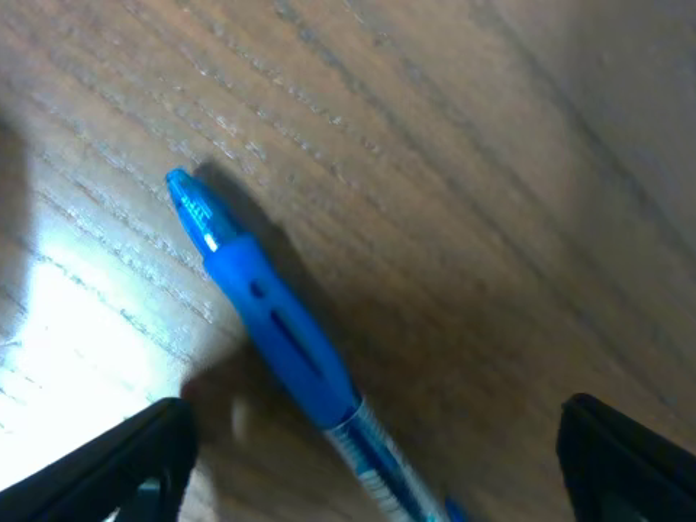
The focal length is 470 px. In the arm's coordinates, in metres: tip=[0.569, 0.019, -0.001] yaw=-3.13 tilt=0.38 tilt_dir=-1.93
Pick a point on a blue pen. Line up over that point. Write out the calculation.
Blue pen: pixel (290, 340)
Going straight down, the gripper lands at: (370, 431)
Offset right in the picture: about -0.016 m
Offset up in the picture: about 0.019 m
Picture right, in the arm's axes = (cos(yaw), sin(yaw)) = (cos(-3.13), sin(-3.13)) = (-1.000, -0.012)
Picture up, in the arm's axes = (-sin(yaw), cos(yaw)) = (0.012, -1.000)
Move = offset right * picture right + offset up * picture up = -0.016 * (-1.000, -0.012) + 0.019 * (0.012, -1.000) = (0.016, -0.019) m
New position = tip + move = (0.569, 0.019) + (0.016, -0.019) = (0.585, 0.000) m
Distance to move = sqrt(0.016^2 + (-0.019)^2) = 0.025 m
Already lined up (within 0.02 m)? 0.025 >= 0.02, so no
